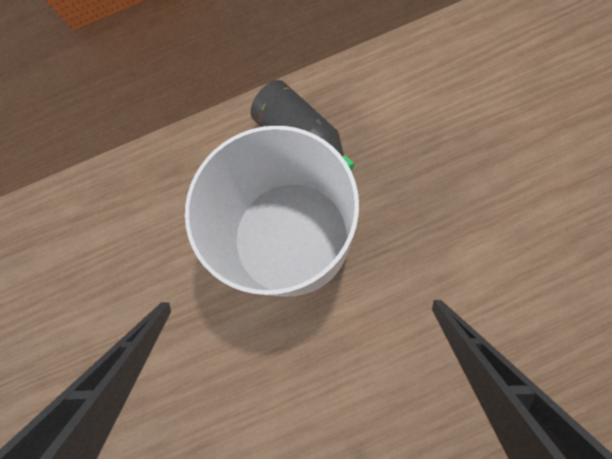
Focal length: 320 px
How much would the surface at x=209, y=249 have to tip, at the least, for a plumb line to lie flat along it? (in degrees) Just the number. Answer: 0
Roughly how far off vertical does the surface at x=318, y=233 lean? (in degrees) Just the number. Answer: 90
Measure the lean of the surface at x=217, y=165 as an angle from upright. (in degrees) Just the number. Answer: 0
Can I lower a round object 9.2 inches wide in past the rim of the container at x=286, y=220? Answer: No
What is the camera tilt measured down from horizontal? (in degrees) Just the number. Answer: 76
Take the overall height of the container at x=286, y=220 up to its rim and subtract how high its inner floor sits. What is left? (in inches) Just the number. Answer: 4.8
